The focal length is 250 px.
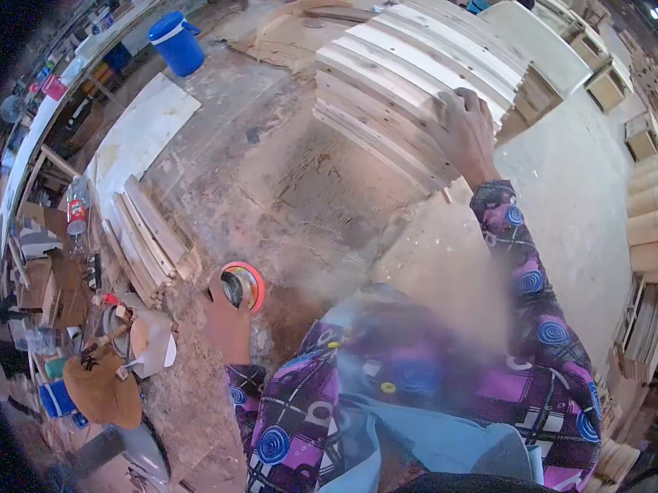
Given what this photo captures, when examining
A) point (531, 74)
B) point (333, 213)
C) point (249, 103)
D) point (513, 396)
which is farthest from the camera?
point (531, 74)

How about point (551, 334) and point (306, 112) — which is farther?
point (306, 112)

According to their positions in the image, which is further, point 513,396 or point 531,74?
point 531,74

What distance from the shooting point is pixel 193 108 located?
1.890 feet

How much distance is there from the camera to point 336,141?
21.20 inches

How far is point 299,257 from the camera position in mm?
509

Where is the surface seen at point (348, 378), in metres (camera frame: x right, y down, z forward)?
(0.015, 0.121, 0.209)

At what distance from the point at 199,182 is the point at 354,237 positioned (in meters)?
0.401

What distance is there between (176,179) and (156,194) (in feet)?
0.241

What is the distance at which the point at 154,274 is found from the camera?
0.475 metres

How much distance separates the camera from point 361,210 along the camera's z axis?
19.96 inches

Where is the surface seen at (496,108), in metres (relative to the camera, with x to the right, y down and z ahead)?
(0.277, -0.239, 0.311)

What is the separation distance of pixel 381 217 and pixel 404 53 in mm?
333

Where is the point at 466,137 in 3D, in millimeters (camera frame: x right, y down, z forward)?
(174, -143, 269)

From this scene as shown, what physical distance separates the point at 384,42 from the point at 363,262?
17.21 inches

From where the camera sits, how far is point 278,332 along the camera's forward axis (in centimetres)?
48.3

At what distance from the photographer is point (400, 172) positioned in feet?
1.659

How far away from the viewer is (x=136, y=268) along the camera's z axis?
50.2 centimetres

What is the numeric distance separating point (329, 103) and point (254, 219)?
288 mm

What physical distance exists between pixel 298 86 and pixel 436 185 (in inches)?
17.25

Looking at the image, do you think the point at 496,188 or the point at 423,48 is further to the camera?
the point at 423,48

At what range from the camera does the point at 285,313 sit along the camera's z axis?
1.592 feet

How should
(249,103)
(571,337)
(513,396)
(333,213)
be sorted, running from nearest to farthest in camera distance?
(513,396) < (571,337) < (333,213) < (249,103)
